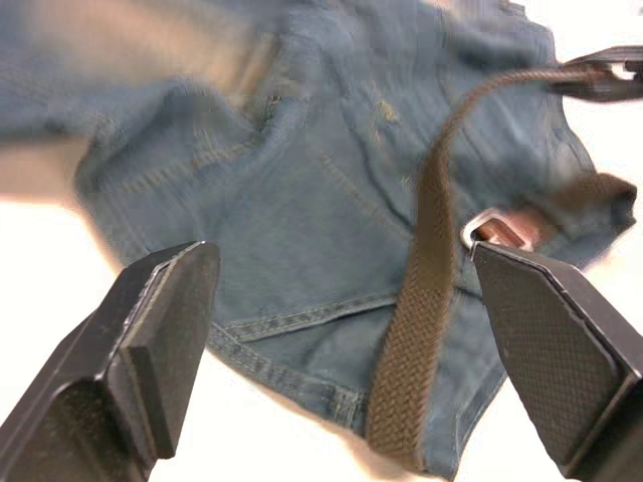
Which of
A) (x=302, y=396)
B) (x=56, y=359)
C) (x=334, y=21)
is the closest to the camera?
(x=56, y=359)

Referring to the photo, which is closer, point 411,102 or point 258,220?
point 258,220

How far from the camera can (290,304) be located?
0.206 m

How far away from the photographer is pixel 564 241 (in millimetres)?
280

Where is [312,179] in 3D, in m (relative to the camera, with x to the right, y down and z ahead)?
(-0.005, -0.037, 0.241)

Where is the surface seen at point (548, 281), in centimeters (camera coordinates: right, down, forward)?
(4.2, 0.8, 7.3)

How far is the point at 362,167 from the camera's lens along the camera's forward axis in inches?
10.21

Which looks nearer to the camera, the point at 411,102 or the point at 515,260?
the point at 515,260

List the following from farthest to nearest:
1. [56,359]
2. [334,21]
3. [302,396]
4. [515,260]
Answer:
1. [334,21]
2. [302,396]
3. [515,260]
4. [56,359]

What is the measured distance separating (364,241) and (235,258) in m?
0.076

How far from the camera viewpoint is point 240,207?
21.7 cm

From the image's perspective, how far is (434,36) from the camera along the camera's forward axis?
13.19 inches

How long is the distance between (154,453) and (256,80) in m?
0.233

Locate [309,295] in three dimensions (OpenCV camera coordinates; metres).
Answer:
(-0.006, 0.030, 0.211)

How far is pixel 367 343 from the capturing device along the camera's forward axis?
0.682 feet

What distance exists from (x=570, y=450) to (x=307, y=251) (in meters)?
0.166

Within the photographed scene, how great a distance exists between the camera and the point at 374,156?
0.265 metres

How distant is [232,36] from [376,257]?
0.594 ft

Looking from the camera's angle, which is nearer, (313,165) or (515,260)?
(515,260)

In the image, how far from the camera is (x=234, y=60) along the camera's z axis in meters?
0.259

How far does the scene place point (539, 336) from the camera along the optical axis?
7.4 cm

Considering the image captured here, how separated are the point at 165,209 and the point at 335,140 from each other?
0.383ft

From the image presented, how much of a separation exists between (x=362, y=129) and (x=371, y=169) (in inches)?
1.28
